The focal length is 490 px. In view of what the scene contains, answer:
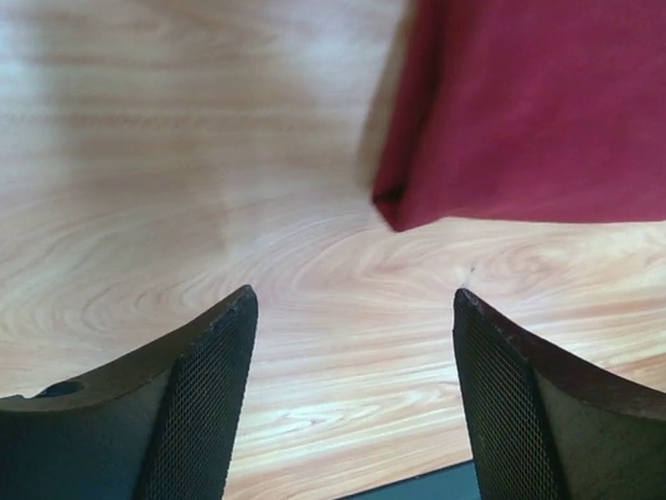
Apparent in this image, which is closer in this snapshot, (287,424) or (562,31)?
(562,31)

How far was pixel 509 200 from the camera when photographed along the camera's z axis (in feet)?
0.54

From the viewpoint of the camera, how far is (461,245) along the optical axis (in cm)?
19.8

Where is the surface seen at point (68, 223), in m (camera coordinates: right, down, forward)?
(-0.074, -0.007, 0.139)

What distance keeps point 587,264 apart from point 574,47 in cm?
12.9

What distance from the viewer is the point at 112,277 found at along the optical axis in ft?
0.50

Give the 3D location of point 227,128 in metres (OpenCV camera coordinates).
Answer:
(-0.030, -0.035, 0.138)

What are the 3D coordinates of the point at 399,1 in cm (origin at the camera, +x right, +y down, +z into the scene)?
(1.9, -7.0, 13.2)

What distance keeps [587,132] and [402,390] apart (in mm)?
150

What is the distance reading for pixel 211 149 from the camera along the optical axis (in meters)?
0.14

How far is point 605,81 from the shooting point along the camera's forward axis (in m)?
0.15

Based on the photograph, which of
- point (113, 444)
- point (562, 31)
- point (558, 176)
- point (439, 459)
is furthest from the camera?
point (439, 459)

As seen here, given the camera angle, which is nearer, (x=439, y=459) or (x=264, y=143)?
(x=264, y=143)

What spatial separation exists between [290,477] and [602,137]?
8.59 inches

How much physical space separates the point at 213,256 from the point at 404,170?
70 millimetres

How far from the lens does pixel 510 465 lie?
0.09 meters

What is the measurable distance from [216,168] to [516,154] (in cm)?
9.6

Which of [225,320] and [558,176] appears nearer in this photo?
[225,320]

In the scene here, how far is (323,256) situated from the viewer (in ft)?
0.58

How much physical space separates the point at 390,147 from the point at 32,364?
0.14m

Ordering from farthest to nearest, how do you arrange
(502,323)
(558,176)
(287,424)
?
(287,424) → (558,176) → (502,323)

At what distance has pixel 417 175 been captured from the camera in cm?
15.3

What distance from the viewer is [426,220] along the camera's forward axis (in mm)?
164
